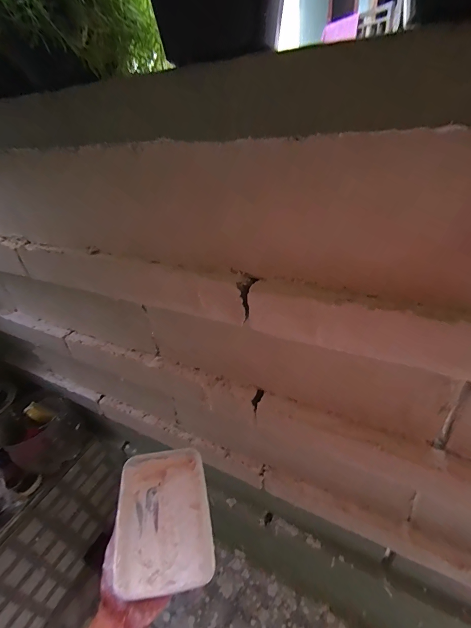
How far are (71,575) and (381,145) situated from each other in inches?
67.78

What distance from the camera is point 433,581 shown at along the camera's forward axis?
763 millimetres

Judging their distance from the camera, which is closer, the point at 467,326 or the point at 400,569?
the point at 467,326

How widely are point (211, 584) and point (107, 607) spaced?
1174 millimetres

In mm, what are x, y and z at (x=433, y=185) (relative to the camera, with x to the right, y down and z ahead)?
(250, -163, 390)

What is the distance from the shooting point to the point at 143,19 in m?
0.390

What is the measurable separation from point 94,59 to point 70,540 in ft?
5.054

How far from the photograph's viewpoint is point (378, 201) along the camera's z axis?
40.9cm

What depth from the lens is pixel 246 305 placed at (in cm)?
50.7

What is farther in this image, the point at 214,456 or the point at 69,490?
the point at 69,490

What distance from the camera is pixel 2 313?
1.036 metres

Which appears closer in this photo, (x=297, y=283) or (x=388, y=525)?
(x=297, y=283)

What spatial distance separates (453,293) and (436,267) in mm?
39

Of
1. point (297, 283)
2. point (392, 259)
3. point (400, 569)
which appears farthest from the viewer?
point (400, 569)

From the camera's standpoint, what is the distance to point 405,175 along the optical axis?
39.2cm

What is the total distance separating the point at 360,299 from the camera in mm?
446

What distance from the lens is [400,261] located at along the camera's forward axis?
1.389 ft

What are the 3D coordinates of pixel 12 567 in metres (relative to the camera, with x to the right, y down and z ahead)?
(-0.726, 0.826, 1.006)

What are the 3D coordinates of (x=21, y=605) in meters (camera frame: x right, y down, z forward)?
(-0.728, 0.993, 1.050)

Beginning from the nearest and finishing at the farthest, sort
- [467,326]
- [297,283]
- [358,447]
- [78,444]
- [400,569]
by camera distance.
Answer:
[467,326], [297,283], [358,447], [400,569], [78,444]

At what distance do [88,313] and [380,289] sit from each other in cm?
74.8

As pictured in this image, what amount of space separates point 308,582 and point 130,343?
1237 millimetres

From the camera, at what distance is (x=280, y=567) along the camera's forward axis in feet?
4.223
